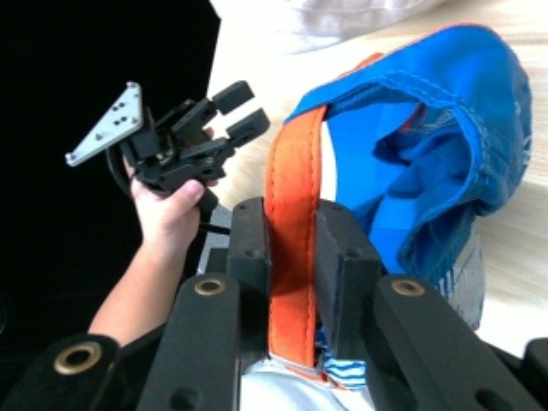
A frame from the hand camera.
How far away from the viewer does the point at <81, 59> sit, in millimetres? about 986 millimetres
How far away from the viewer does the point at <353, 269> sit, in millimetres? about 77 millimetres
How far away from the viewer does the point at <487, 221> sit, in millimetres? about 252 millimetres
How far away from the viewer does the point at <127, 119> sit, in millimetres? about 303 millimetres
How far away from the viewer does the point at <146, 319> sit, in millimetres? about 420 millimetres
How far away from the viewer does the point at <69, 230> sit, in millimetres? about 1136 millimetres
